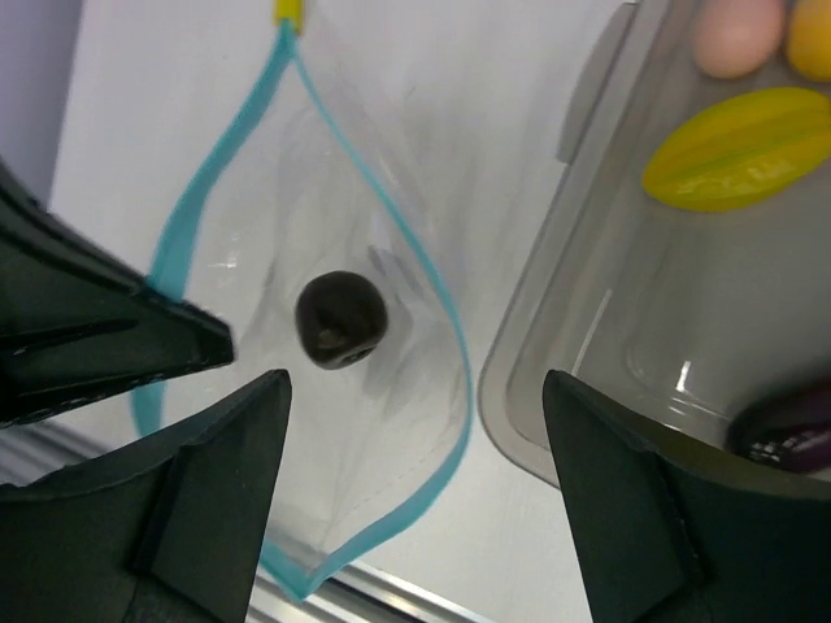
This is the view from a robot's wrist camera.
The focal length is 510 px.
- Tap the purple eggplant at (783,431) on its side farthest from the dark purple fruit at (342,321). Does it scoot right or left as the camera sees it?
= left
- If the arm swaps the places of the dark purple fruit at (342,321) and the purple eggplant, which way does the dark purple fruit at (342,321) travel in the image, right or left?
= right
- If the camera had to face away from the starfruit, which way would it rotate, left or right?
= left
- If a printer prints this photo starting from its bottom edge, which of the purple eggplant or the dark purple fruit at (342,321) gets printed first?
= the purple eggplant
